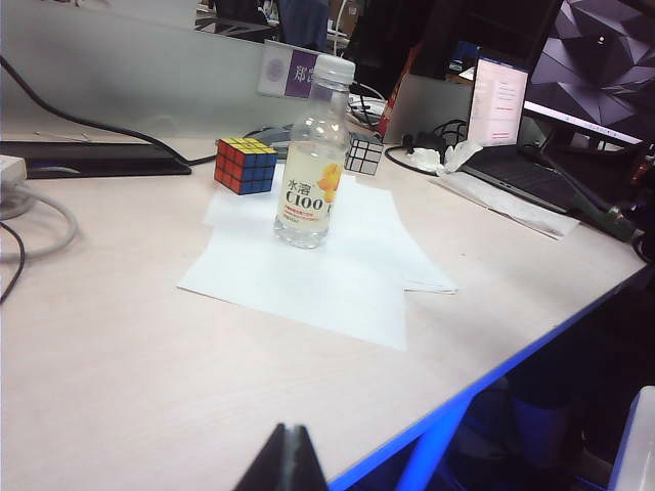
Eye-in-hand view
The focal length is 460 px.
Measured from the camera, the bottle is 18.6 inches away.
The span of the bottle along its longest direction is 8.0 inches.
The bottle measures 2.3 inches across.
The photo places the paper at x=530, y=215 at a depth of 34.0 inches.
